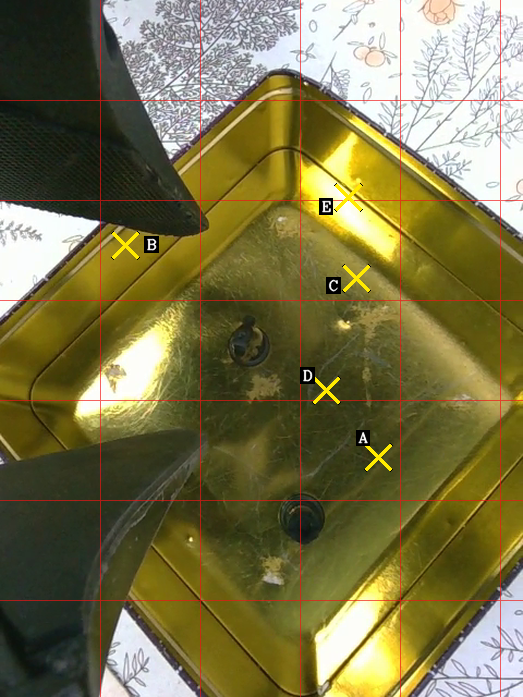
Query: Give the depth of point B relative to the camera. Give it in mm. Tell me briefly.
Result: It's roughly 176 millimetres from the lens.
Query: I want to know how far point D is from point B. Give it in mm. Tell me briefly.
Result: About 98 millimetres apart.
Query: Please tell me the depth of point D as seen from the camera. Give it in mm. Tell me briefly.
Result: About 197 millimetres.
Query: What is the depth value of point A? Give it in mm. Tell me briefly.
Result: Roughly 191 millimetres from the viewpoint.
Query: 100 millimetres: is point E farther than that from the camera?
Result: yes
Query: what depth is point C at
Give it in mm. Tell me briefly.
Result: 206 millimetres or so.
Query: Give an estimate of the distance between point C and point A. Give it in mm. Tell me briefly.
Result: Around 76 millimetres, point to point.
